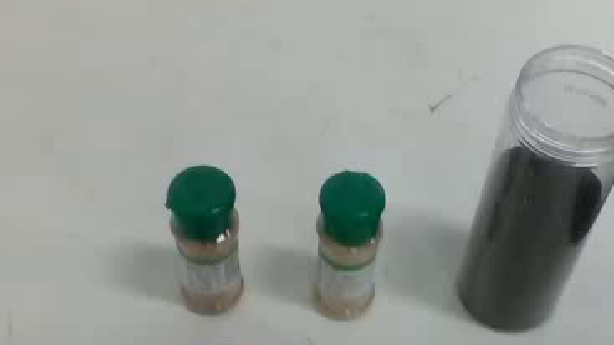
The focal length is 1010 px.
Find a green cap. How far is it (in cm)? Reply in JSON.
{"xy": [201, 196], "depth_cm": 53.3}
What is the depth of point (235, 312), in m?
0.614
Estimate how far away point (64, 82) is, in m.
0.700
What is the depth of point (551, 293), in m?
0.589
